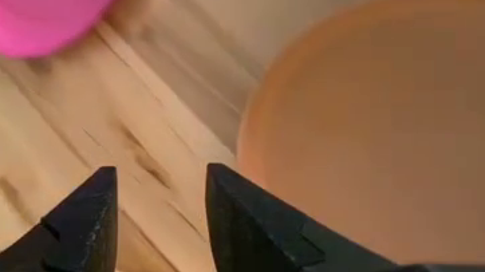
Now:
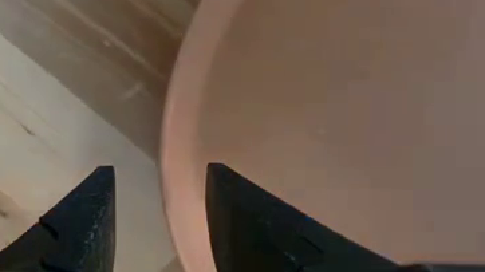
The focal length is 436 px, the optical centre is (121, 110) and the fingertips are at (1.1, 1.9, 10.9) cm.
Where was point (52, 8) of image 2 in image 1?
[196, 83]
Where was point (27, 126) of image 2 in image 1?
[181, 138]
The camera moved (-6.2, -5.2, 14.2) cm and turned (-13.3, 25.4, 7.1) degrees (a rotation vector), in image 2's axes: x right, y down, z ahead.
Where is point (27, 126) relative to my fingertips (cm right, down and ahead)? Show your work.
In image 1: (181, 138)
Lens distortion: small
Corrected for the turn = (181, 138) rotated by (13.3, -25.4, -7.1) degrees = (-21, 38)
Shift in y = 38 - 126 = -88 px
Pixels from centre = 38 - 110 = -72 px
Depth = (focal length * move down - pixels from centre * move ahead) / shift = (436 * (-5.2) - (-72) * 14.2) / (-88) = (-2267.2 - (-1022.4)) / (-88) = -1244.8 / (-88) = 14.1 cm
Right of the camera = (x - centre x) * depth / focal length = (27 - 121) * 14.1 / 436 = -3.0 cm
Down from the camera = (y - centre y) * depth / focal length = (126 - 110) * 14.1 / 436 = 0.5 cm
From the fingertips = (right, down, depth) - fingertips = (-3.0, 0.5, 14.1) - (1.1, 1.9, 10.9) = (-4.1, -1.4, 3.2) cm
Is that point where the fingertips would close? no
